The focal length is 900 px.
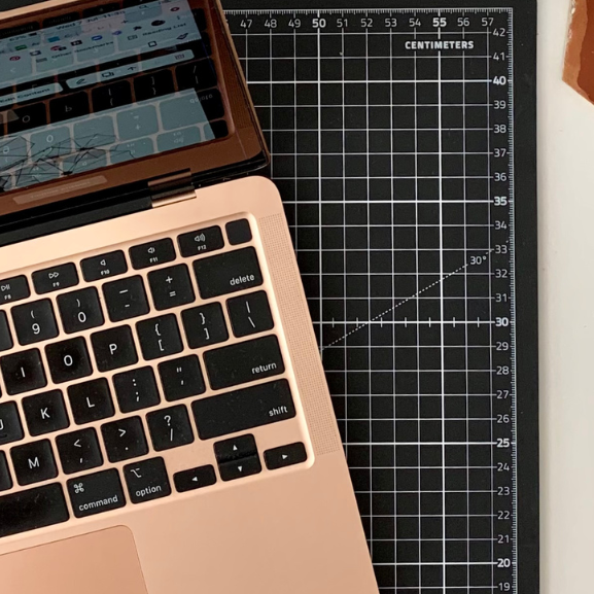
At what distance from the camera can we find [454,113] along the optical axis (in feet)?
1.94

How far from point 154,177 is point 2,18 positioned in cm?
12

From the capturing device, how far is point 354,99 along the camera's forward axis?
1.96 ft

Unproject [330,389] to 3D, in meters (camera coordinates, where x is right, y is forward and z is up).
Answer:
(0.02, 0.62, -0.06)

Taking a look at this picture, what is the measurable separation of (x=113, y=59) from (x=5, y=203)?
0.35 ft

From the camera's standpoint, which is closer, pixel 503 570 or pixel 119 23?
pixel 119 23

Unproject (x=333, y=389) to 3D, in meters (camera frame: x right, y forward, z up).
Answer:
(0.02, 0.61, -0.06)

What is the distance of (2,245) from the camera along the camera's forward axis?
1.81 ft

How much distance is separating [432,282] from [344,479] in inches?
5.7

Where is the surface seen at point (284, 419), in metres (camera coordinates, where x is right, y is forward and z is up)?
(-0.01, 0.55, -0.07)

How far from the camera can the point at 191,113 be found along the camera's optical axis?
513mm

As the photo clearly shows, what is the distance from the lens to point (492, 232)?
0.60m

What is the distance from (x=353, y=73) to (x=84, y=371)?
0.84ft

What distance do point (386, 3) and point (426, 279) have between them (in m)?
0.19

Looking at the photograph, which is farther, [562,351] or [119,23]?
[562,351]

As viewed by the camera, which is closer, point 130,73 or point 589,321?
point 130,73

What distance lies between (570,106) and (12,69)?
0.35 m

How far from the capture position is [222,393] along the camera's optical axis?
1.79 feet

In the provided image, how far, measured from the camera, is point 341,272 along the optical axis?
608 millimetres

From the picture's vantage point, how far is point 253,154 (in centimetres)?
53

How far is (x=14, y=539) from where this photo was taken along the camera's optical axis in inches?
22.2
